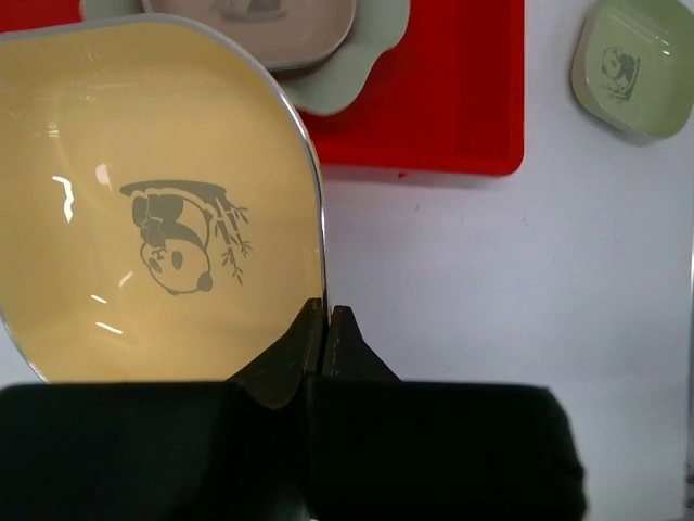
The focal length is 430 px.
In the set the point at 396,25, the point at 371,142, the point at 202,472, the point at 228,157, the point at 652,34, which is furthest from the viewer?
the point at 652,34

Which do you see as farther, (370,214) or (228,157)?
(370,214)

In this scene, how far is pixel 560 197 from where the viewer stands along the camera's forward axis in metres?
0.427

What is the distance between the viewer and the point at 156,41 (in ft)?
0.461

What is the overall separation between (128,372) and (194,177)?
0.092 metres

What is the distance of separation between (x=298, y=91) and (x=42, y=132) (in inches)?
6.68

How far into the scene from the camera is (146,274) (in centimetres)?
18.3

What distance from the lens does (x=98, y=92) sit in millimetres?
161

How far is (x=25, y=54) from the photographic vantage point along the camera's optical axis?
0.476 ft

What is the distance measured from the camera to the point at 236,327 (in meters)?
0.178

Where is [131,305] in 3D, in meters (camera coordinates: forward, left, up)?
(0.188, 0.095, -0.018)

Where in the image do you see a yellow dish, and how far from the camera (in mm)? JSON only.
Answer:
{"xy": [153, 207], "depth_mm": 174}

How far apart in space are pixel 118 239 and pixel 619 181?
479 mm

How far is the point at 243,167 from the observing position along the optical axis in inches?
6.30

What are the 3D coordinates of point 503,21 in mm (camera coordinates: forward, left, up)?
(324, -120, 187)

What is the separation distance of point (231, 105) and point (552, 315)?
0.386 m

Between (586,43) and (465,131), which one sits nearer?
(465,131)

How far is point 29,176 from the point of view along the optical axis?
0.169 metres
